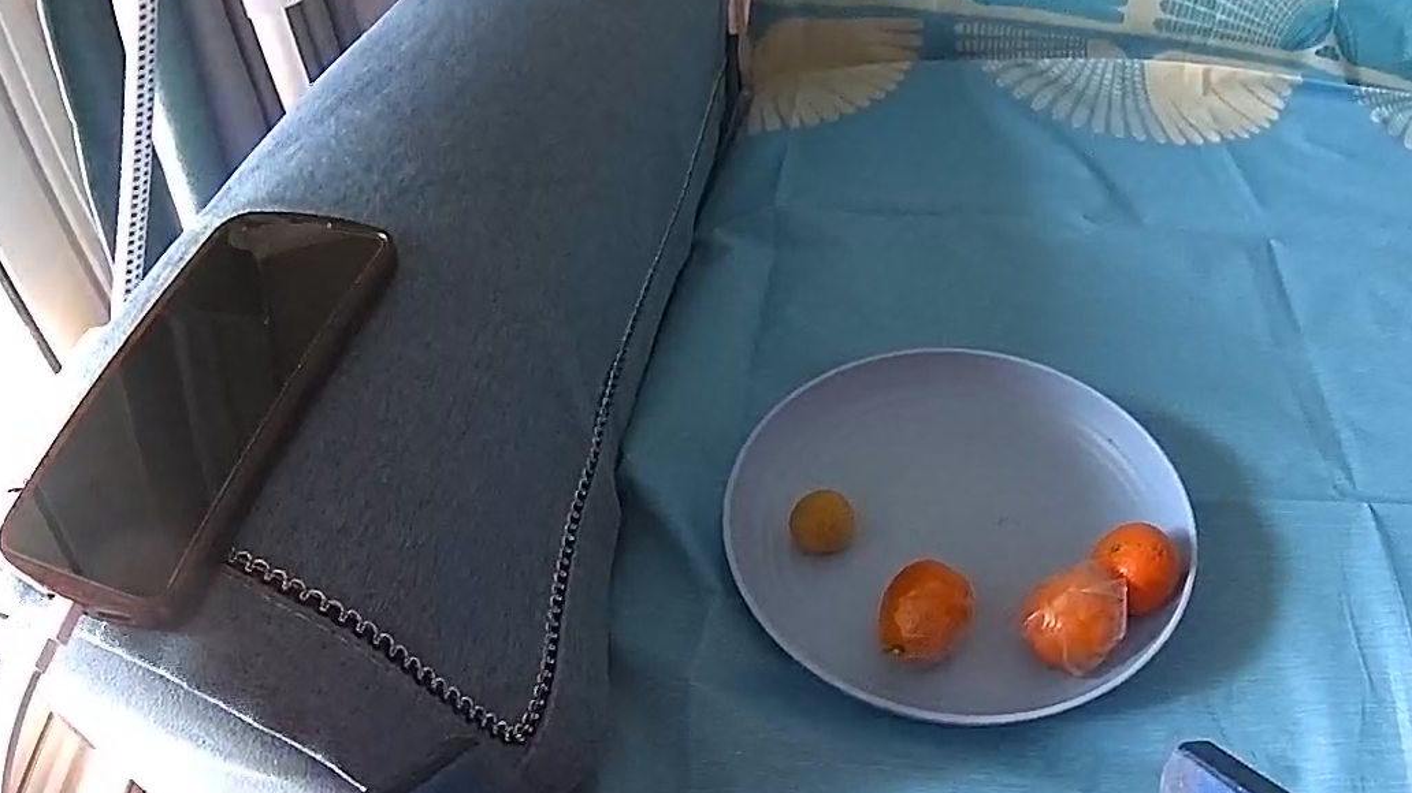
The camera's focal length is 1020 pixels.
Prompt: If I tell you to grab whichever is farther right in the image, which do you take, the wrapped orange located at [1073, 617] or the black phone located at [194, 409]?
Response: the wrapped orange

Prompt: If this photo were rotated 180 degrees, which would then sit nearer the top edge, the wrapped orange located at [1073, 617] or the blue sofa armrest located at [485, 246]?
Response: the wrapped orange

Prompt: Going to the wrapped orange located at [1073, 617] after the blue sofa armrest located at [485, 246], would the gripper head left or right?
Response: right

Prompt: Starting your eye at the blue sofa armrest located at [485, 246] in the image and moving it to the black phone located at [194, 409], does your gaze move right or left?
Response: left

